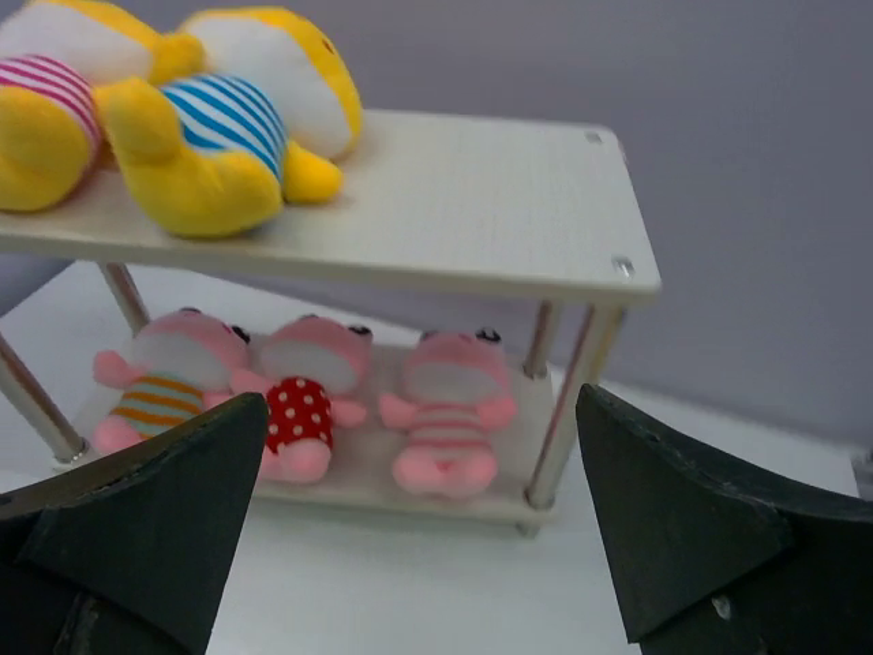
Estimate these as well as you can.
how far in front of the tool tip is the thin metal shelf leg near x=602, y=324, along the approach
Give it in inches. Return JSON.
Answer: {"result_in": 5.4}
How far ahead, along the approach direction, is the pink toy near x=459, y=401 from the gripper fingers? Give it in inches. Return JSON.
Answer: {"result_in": 7.5}
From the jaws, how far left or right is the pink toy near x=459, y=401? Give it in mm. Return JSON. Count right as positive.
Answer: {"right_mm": 25}
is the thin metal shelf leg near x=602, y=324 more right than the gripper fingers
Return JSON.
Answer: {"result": true}
